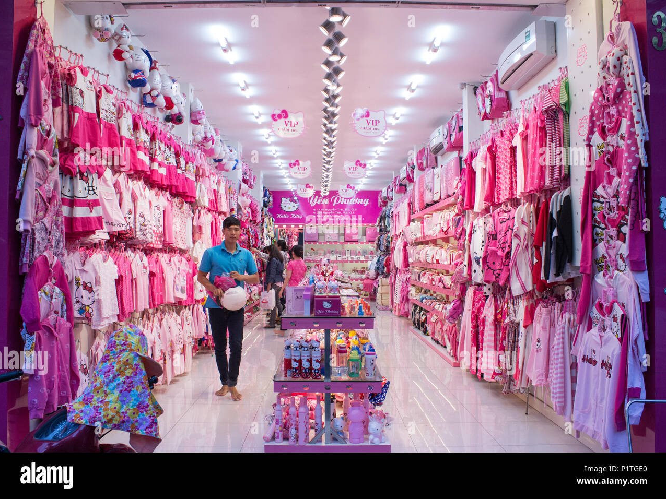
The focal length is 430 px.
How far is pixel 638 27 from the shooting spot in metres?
2.62

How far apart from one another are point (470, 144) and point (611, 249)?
10.7 ft

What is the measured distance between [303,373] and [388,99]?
494cm

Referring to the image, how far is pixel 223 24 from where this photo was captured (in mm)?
4455

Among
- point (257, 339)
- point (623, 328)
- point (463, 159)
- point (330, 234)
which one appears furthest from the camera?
point (330, 234)

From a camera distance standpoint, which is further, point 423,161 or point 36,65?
point 423,161

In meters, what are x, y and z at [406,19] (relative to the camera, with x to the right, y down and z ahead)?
(0.74, -2.31, 4.33)

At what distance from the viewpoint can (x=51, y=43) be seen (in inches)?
117

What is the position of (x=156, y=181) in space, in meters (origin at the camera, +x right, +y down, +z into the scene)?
(-1.86, -0.71, 4.55)

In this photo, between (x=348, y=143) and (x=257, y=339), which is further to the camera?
(x=348, y=143)

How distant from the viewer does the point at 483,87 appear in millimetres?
5364

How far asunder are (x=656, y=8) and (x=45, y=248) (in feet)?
13.3

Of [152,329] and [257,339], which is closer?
[152,329]

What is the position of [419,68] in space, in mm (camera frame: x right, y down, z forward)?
(1091, -2296, 5451)

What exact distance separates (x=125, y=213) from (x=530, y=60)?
4023 millimetres

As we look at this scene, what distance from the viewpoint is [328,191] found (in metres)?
14.7

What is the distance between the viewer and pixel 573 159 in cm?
347

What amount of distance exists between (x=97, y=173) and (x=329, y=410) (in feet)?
8.35

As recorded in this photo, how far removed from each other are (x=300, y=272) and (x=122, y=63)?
4394 millimetres

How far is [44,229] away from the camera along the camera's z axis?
2.80 metres

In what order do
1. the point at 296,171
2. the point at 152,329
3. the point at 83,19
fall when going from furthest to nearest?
the point at 296,171, the point at 152,329, the point at 83,19

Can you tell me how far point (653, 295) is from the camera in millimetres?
2545

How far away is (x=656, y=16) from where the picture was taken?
2.55 m
